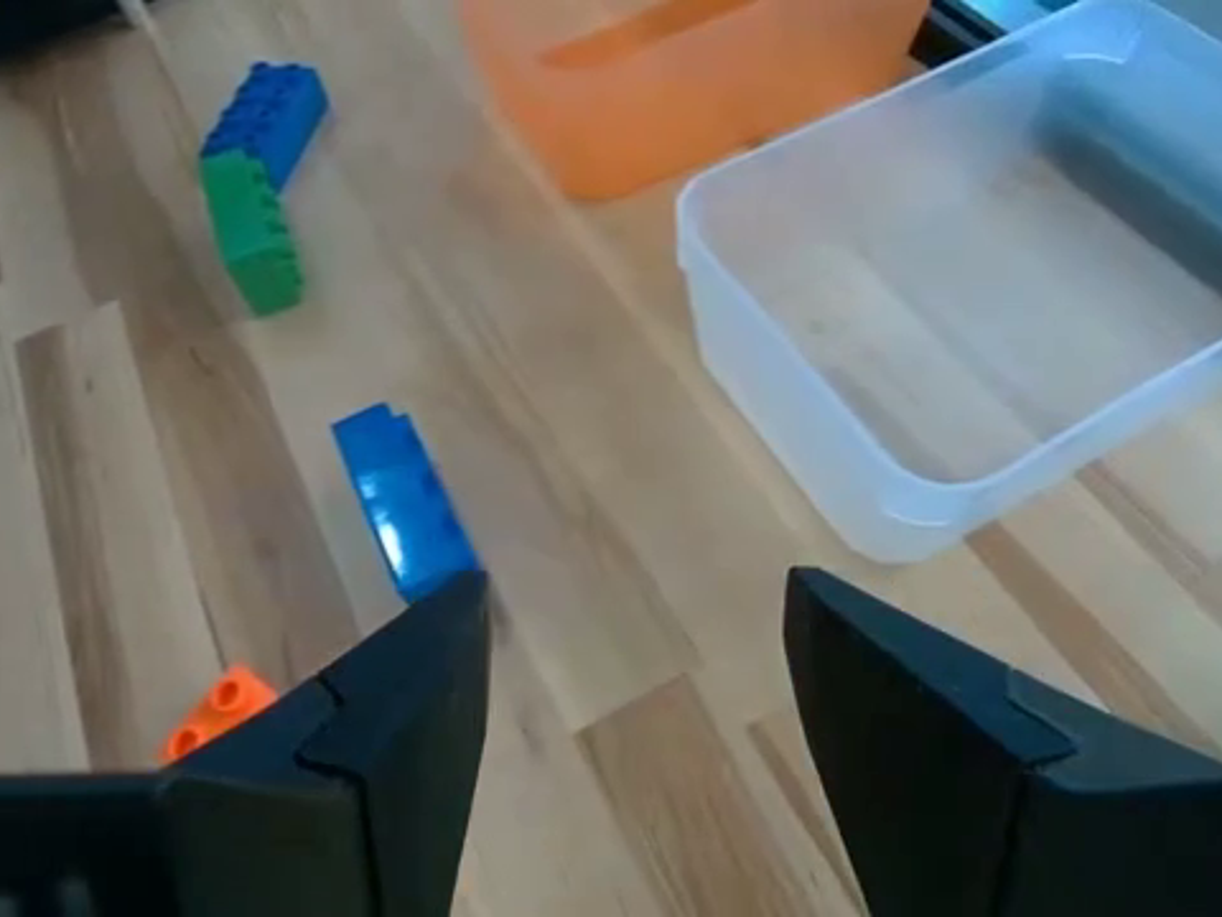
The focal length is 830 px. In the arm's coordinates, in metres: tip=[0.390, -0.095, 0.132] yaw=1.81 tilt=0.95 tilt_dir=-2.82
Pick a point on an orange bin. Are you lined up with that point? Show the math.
Orange bin: at (642, 85)
Where the gripper would land, going straight down: (668, 807)
Offset right in the picture ~ 0.006 m, after correcting for the viewing angle (in raw pixels, the point is left of the landing spot)
Offset up in the picture ~ 0.235 m
Picture right, in the arm's axes = (cos(yaw), sin(yaw)) = (cos(1.81), sin(1.81)) = (-0.237, 0.972)
Picture up, in the arm's axes = (-sin(yaw), cos(yaw)) = (-0.972, -0.237)
Move = offset right * picture right + offset up * picture up = 0.006 * (-0.237, 0.972) + 0.235 * (-0.972, -0.237) = (-0.230, -0.050) m
Goal = tip + move = (0.390, -0.095) + (-0.230, -0.050) = (0.160, -0.145) m
Length of the move = sqrt((-0.230)**2 + (-0.050)**2) = 0.235 m
Lined up (within 0.02 m)? 0.235 >= 0.02, so no
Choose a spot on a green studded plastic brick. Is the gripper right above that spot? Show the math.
Green studded plastic brick: at (245, 215)
Where the gripper would land, going straight down: (668, 807)
Offset right in the picture ~ -0.148 m
Offset up in the picture ~ 0.207 m
Picture right, in the arm's axes = (cos(yaw), sin(yaw)) = (cos(1.81), sin(1.81)) = (-0.237, 0.972)
Picture up, in the arm's axes = (-sin(yaw), cos(yaw)) = (-0.972, -0.237)
Move = offset right * picture right + offset up * picture up = -0.148 * (-0.237, 0.972) + 0.207 * (-0.972, -0.237) = (-0.166, -0.193) m
Goal = tip + move = (0.390, -0.095) + (-0.166, -0.193) = (0.224, -0.288) m
Length of the move = sqrt((-0.166)**2 + (-0.193)**2) = 0.255 m
Lined up (within 0.02 m)? 0.255 >= 0.02, so no
